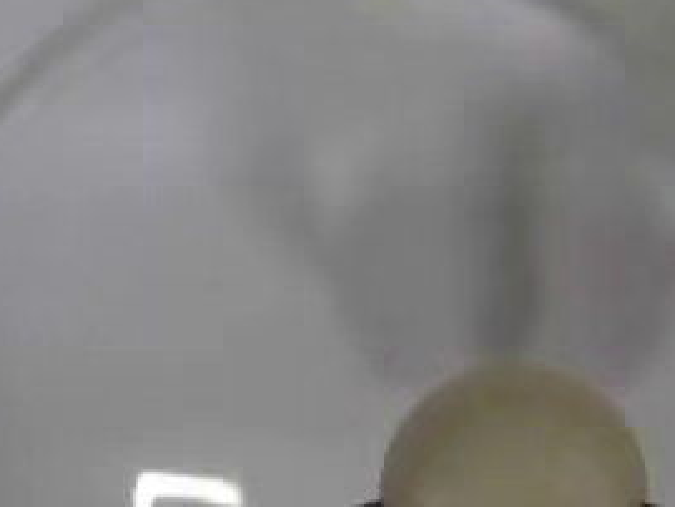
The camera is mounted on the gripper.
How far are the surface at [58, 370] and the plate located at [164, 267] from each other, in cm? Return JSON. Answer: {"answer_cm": 5.3}
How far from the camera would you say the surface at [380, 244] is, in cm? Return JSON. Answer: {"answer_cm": 32.2}
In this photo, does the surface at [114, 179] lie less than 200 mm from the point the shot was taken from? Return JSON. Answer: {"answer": false}
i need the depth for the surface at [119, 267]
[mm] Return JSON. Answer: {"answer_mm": 321}
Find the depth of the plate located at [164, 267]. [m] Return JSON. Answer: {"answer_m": 0.322}
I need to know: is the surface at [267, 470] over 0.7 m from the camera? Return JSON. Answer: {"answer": false}
